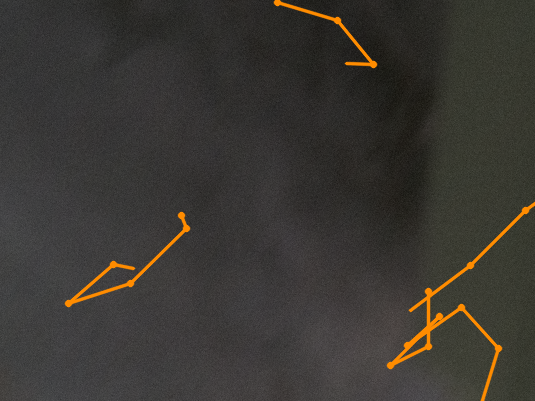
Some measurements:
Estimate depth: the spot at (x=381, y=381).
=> 25.6 centimeters.
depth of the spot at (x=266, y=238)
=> 19.1 centimeters.
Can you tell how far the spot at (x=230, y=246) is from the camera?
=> 18.3 centimeters.
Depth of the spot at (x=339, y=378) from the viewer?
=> 23.6 centimeters.
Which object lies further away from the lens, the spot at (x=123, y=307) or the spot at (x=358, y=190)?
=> The spot at (x=358, y=190).
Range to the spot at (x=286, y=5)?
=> 17.1 centimeters.
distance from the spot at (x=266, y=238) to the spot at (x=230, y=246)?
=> 1.3 centimeters.
